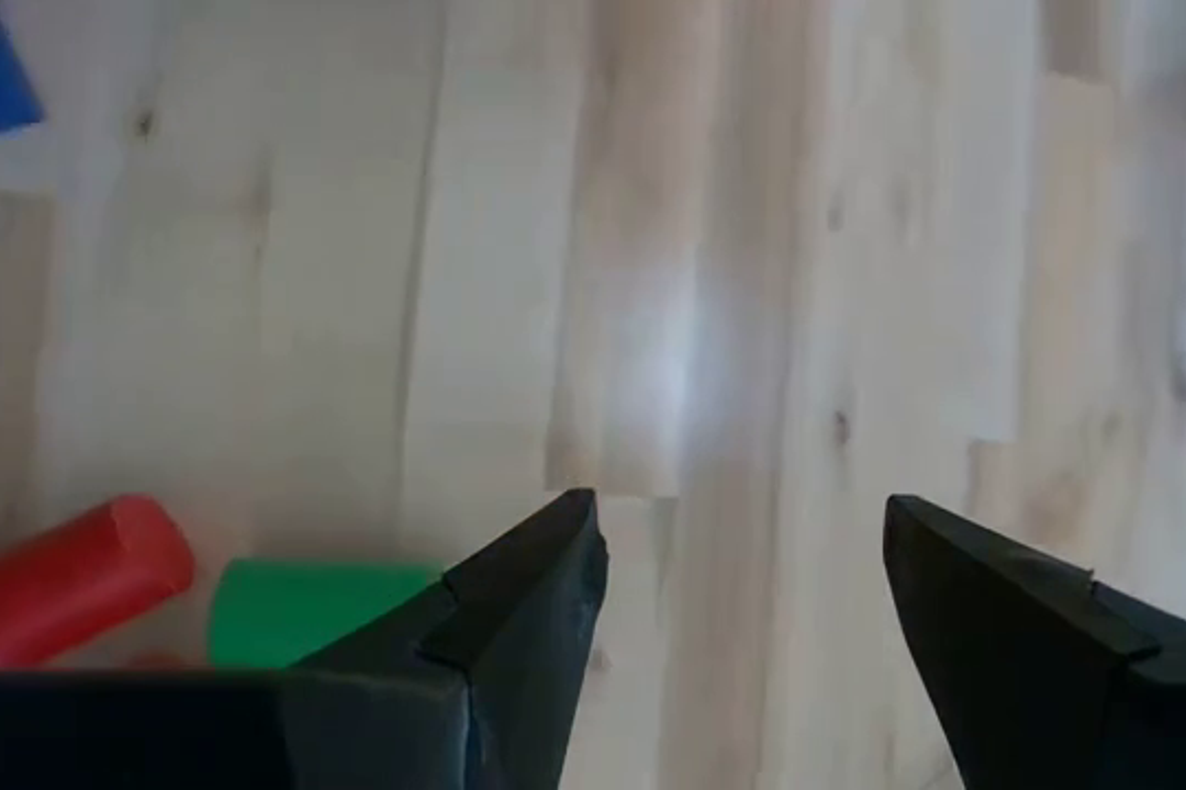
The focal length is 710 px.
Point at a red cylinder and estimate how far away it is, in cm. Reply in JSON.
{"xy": [97, 569], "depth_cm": 17.2}
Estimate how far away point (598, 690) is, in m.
0.23
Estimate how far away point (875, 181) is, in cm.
25.9
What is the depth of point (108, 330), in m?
0.20
